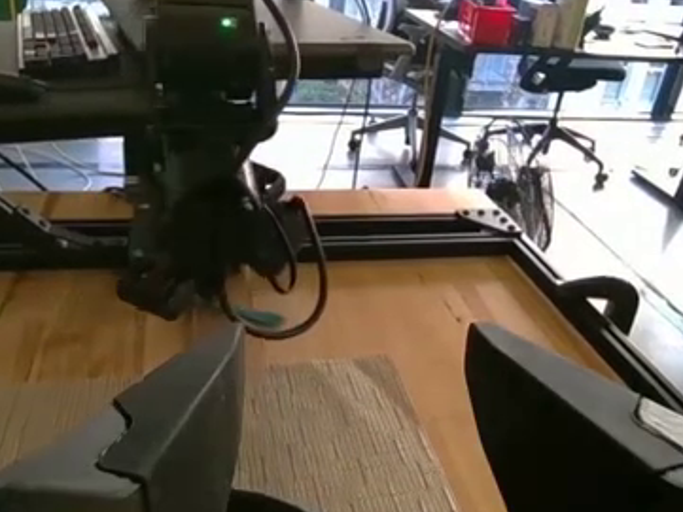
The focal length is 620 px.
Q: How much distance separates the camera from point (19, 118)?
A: 78.4 cm
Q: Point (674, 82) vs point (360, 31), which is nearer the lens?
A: point (360, 31)
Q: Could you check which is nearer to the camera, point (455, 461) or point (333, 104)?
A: point (455, 461)
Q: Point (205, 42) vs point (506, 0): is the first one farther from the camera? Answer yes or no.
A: no
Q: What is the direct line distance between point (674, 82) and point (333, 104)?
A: 228.4 cm
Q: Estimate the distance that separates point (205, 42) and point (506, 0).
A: 220.6 cm
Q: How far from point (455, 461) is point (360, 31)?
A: 83.3 cm
